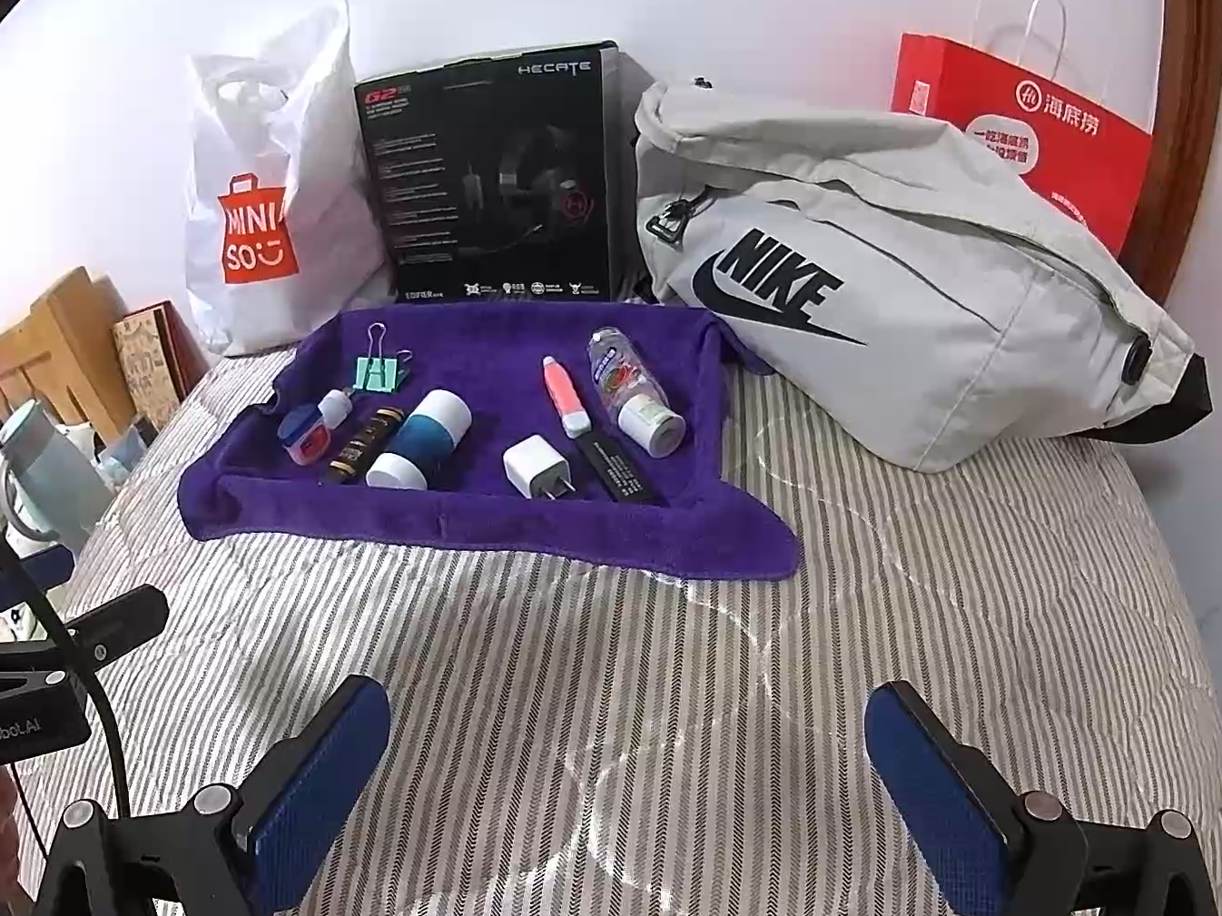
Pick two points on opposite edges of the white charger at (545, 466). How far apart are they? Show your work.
True size: about 3.3 cm
Endpoints: (512, 483), (564, 457)
Size in pixels = sqrt((564 - 512)^2 + (483 - 457)^2) = 58 px
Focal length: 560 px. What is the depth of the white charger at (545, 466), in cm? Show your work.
Distance = focal length * true size / size in pixels = 560 * 3.3 / 58 = 31.9 cm
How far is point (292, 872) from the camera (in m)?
0.06
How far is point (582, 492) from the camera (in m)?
0.33
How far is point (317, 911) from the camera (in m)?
0.18
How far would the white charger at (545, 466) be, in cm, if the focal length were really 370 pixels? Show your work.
Distance = focal length * true size / size in pixels = 370 * 3.3 / 58 = 21.1 cm
